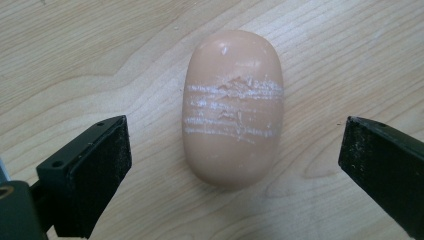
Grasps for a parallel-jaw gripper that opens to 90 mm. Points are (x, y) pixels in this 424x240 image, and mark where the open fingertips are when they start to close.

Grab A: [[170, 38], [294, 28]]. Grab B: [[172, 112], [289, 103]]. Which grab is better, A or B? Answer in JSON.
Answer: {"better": "B", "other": "slips"}

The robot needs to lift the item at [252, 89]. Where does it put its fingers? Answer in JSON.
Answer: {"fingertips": [[167, 107], [294, 110]]}

